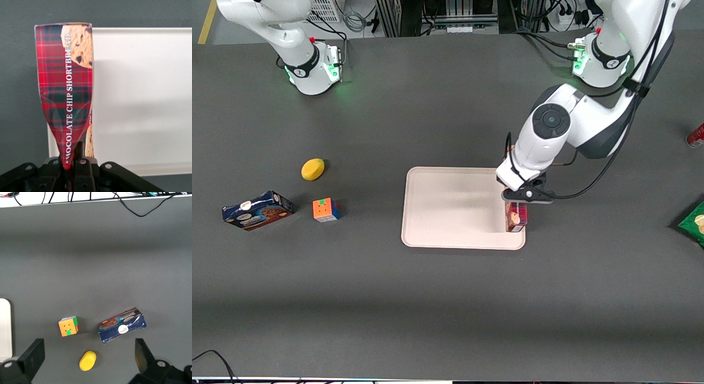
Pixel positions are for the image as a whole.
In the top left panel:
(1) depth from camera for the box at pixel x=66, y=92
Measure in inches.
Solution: approximately 4.2 inches
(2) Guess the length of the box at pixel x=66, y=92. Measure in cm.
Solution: approximately 9.9 centimeters
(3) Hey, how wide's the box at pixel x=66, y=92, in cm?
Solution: approximately 3.6 centimeters
